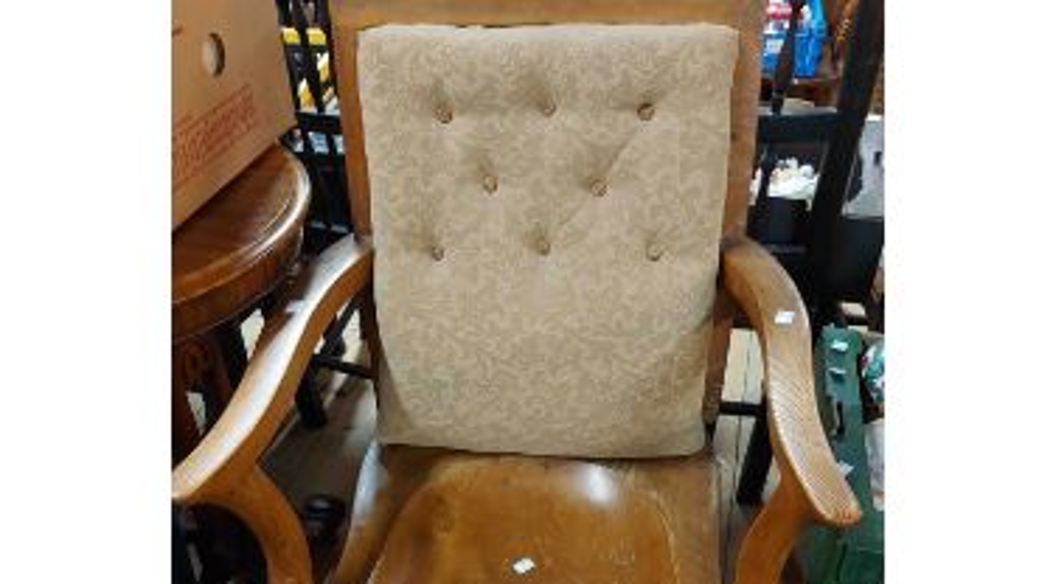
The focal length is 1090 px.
Query: If I'm looking through this camera, how far away is the chair back frame seen at (548, 1)?
Options: 1150 mm | 2725 mm | 4195 mm | 1770 mm
Result: 1150 mm
Query: At what distance from the camera does the green plastic crate appear?
Options: 1243 mm | 2731 mm
Result: 1243 mm
Query: Please report the distance between the lens and the chair armrest seen at (796, 459).
Options: 438 mm | 962 mm
Result: 962 mm
